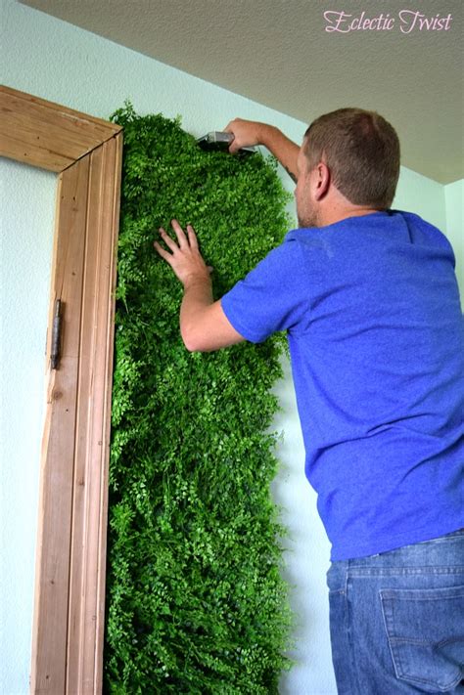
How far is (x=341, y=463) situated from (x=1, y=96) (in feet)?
3.58

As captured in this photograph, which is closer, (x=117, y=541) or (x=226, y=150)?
(x=117, y=541)

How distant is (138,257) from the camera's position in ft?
5.53

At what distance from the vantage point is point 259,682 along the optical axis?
5.46 ft

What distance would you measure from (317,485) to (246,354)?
620 millimetres

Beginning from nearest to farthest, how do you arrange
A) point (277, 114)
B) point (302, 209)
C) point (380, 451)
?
point (380, 451), point (302, 209), point (277, 114)

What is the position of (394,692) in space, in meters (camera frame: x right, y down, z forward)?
(0.26, 0.56, 1.09)

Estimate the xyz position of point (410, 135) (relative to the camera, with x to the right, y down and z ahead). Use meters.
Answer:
(0.62, -0.73, 2.34)

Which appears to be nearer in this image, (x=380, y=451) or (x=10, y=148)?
(x=380, y=451)

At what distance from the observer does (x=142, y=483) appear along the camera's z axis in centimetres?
157

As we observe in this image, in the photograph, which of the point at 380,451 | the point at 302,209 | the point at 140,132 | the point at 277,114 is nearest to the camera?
the point at 380,451

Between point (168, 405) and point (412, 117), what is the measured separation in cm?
129

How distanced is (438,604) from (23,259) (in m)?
1.12

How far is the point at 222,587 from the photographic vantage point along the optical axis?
5.34 feet

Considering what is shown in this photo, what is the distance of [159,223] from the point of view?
5.69ft

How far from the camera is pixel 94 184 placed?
1.64m

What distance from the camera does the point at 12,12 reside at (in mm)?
1601

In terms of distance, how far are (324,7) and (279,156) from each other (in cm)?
37

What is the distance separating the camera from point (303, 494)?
2.00 meters

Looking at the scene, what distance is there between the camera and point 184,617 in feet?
5.14

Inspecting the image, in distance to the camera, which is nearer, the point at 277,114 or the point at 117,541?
the point at 117,541

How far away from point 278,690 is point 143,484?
703 millimetres

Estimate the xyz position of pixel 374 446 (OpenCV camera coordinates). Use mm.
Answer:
(242, 168, 1151)
